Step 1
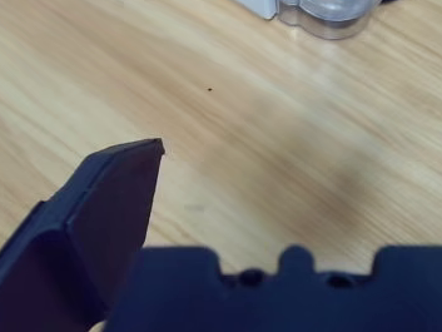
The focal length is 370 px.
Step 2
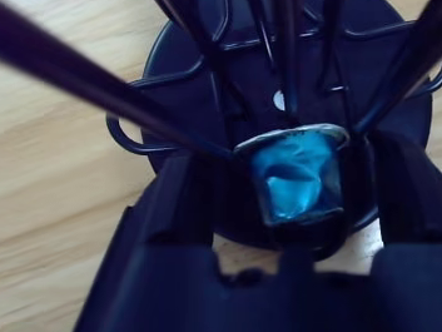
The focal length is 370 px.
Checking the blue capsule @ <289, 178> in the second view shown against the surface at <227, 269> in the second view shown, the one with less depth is the blue capsule @ <289, 178> in the second view shown.
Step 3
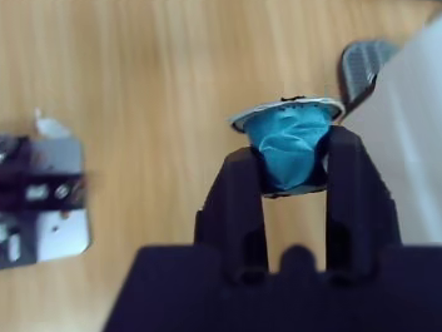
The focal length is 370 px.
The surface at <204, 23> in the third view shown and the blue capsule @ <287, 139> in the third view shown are 36.5 cm apart.
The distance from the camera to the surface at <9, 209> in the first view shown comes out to 30.2 cm.
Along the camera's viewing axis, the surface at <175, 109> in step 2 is 14.5 cm out.
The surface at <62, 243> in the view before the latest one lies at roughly 16.3 cm from the camera.
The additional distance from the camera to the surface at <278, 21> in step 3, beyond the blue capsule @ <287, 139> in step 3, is 33.5 cm.
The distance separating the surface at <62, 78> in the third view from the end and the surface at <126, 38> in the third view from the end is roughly 5.9 cm.
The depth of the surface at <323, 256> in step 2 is 13.2 cm.
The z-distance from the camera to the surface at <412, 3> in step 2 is 13.8 cm.
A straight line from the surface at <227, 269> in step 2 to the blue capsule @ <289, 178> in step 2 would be 5.4 cm long.
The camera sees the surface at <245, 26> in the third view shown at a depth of 43.7 cm.
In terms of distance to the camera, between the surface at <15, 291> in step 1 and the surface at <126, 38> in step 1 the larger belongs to the surface at <126, 38> in step 1.
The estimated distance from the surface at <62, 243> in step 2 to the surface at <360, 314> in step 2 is 14.0 cm.
